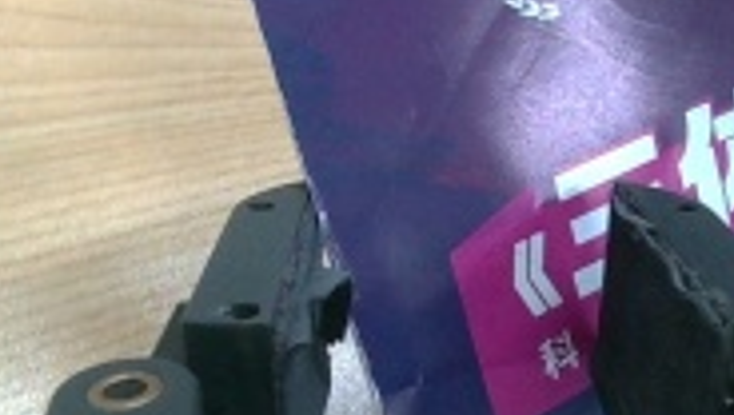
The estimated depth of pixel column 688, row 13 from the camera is 11 centimeters.
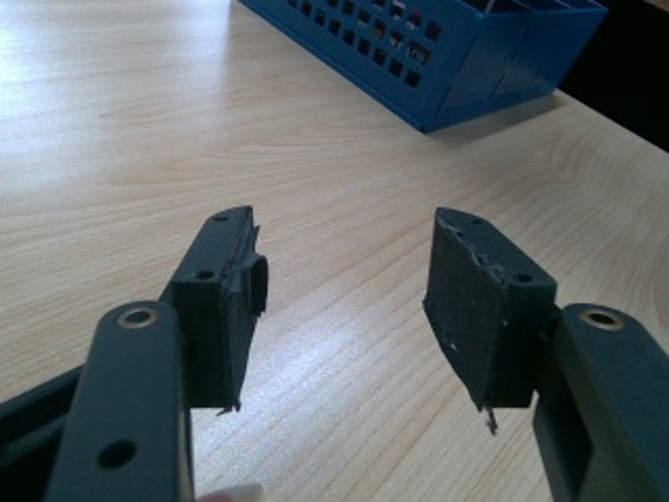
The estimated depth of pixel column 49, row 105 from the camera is 24 centimeters.
